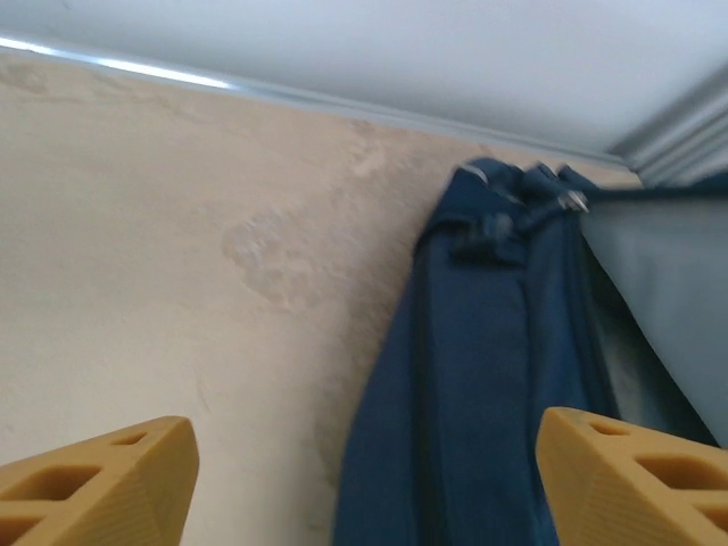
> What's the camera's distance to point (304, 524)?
Approximately 25 centimeters.
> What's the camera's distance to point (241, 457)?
Approximately 25 centimeters.
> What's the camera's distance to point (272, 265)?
Approximately 31 centimeters.
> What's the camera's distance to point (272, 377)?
Approximately 28 centimeters.
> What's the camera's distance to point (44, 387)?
Approximately 22 centimeters.
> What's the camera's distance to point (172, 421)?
Approximately 9 centimeters.
